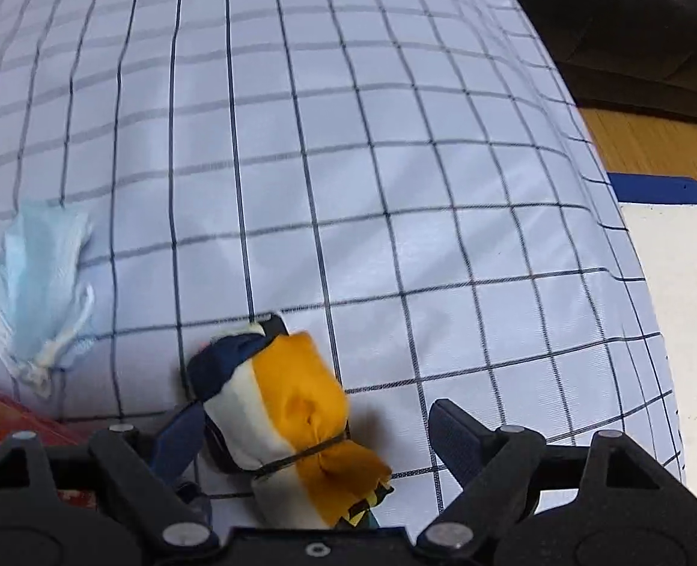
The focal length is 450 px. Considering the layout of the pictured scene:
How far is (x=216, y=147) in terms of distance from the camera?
212 mm

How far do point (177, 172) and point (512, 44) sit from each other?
292mm

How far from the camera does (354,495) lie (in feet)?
0.43

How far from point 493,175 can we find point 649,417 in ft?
0.53

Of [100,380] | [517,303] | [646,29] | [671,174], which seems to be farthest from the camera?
[671,174]

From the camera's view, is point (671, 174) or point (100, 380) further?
point (671, 174)

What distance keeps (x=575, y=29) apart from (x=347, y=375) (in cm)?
61.6

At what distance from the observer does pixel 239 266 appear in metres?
0.20

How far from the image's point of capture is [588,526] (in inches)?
2.27

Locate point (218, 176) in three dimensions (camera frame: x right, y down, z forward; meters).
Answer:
(-0.063, -0.052, 0.208)

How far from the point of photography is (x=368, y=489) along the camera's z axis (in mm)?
132

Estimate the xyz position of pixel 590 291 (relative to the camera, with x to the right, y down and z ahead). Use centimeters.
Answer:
(12.7, 0.3, 21.0)

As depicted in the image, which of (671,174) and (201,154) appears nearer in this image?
(201,154)

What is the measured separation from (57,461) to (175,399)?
10.5cm

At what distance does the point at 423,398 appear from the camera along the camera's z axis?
0.18 meters

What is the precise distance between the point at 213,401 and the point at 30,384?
10.2 cm

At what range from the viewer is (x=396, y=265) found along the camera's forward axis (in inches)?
7.92

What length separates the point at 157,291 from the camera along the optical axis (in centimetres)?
19.3

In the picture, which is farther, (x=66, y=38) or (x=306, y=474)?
(x=66, y=38)

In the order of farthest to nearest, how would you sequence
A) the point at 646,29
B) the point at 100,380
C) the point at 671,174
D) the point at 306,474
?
the point at 671,174, the point at 646,29, the point at 100,380, the point at 306,474

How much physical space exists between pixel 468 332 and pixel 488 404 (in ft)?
0.11

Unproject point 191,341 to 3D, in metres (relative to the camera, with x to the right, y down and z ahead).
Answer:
(-0.069, 0.026, 0.188)

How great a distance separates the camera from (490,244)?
0.21 m
